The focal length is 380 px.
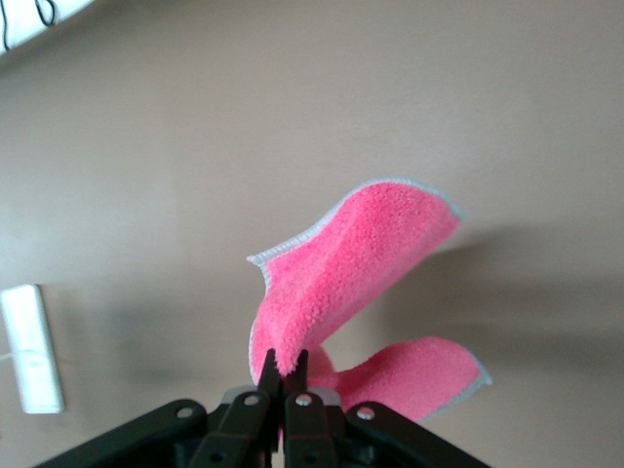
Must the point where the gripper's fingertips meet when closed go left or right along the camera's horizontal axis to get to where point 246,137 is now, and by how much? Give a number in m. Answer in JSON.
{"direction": "left", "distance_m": 0.077}

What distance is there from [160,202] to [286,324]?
0.46 meters

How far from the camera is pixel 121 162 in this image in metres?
0.58

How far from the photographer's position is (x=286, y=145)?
1.514 ft

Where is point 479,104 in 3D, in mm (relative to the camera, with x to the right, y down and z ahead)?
(162, -129, 370)

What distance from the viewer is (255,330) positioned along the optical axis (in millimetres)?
179

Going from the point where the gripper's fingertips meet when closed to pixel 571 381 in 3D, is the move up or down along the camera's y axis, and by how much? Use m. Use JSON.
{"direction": "down", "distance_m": 0.080}

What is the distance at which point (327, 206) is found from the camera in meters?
0.45

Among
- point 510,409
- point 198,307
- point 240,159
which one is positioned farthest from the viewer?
point 198,307

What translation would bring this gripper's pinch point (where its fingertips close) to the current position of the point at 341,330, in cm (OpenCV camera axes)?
(4.3, 5.3, 28.5)

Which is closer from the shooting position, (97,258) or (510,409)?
(510,409)

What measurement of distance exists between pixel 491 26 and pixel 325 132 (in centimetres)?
19.5

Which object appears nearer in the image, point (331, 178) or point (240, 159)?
point (331, 178)

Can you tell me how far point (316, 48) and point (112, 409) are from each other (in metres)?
0.65

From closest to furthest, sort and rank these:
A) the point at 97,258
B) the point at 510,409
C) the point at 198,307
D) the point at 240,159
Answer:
1. the point at 510,409
2. the point at 240,159
3. the point at 198,307
4. the point at 97,258

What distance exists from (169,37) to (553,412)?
64.7 cm

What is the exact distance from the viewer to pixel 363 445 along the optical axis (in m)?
0.10

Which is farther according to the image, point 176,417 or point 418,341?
point 418,341

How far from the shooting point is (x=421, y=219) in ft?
0.59

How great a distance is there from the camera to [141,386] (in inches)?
23.66

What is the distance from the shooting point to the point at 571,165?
0.34m

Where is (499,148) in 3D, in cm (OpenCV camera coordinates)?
(18.0, -8.5, 36.5)

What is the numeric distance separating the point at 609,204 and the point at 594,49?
0.14m

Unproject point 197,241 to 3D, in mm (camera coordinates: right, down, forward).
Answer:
(-165, 8, 530)

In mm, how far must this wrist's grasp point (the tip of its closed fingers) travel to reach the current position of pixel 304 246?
59

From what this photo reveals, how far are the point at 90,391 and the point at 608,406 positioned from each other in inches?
29.35

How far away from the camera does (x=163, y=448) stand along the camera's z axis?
0.324ft
